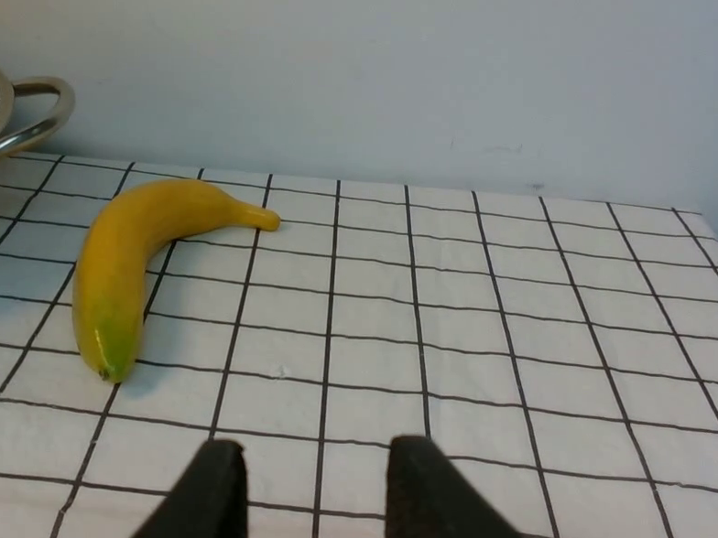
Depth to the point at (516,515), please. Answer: 34.4 centimeters.
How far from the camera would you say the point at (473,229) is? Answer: 55.8 centimeters.
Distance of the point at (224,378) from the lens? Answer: 39.3 centimeters.
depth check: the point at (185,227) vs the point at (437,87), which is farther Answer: The point at (437,87).
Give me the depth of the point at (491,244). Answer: 54.1 centimeters.
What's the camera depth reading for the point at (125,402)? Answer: 37.0 centimeters.
